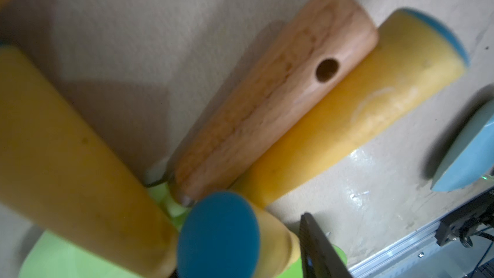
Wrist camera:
Sideways distance, fingertips to the blue end cap near (218, 239)? Roughly is fine.
Answer:
About 13 millimeters left.
